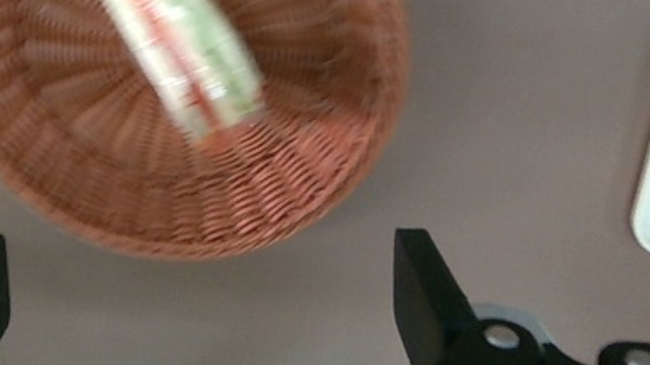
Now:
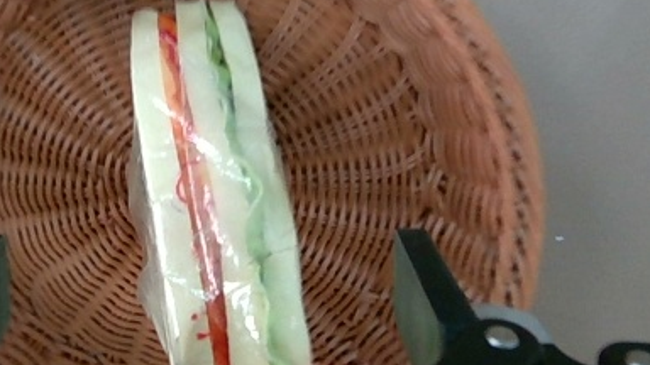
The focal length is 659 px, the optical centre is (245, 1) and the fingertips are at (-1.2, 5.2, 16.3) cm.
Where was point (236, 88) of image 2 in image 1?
out of view
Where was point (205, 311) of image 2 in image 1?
[190, 91]
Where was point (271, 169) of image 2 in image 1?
[204, 2]
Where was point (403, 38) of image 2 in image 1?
out of view
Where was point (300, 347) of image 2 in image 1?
[249, 85]
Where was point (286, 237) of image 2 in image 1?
[226, 34]
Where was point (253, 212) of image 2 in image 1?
[200, 29]
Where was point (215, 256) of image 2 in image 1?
[184, 61]
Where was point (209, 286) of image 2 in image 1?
[187, 77]
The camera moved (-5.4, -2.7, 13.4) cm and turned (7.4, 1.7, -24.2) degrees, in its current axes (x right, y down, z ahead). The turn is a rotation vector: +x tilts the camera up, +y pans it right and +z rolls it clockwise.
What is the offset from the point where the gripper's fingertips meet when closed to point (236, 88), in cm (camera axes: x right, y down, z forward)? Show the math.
In image 1: out of view, so can't triangulate
Estimated depth ≈ 26.0 cm
Right of the camera = (x - centre x) * depth / focal length = (236 - 245) * 26.0 / 659 = -0.4 cm
Down from the camera = (y - centre y) * depth / focal length = (88 - 1) * 26.0 / 659 = 3.4 cm
From the fingertips = (right, down, depth) - fingertips = (-0.4, 3.4, 26.0) - (-1.2, 5.2, 16.3) = (0.8, -1.8, 9.7) cm
Between the fingers? no
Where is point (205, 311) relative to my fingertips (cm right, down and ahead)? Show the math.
In image 1: (190, 91)
Lens distortion: small
Corrected for the turn = (190, 91) rotated by (-7.4, -1.7, 24.2) degrees = (118, 142)
Disparity in y = 142 - 311 = -169 px
Pixels from centre = 142 - 1 = 141 px
Depth = (focal length * move down - pixels from centre * move ahead) / disparity = (659 * (-2.7) - 141 * 13.4) / (-169) = (-1779.3 - 1889.4) / (-169) = -3668.7 / (-169) = 21.7 cm
Right of the camera = (x - centre x) * depth / focal length = (205 - 245) * 21.7 / 659 = -1.3 cm
Down from the camera = (y - centre y) * depth / focal length = (311 - 1) * 21.7 / 659 = 10.2 cm
From the fingertips = (right, down, depth) - fingertips = (-1.3, 10.2, 21.7) - (-1.2, 5.2, 16.3) = (-0.1, 5.0, 5.4) cm
Between the fingers? no
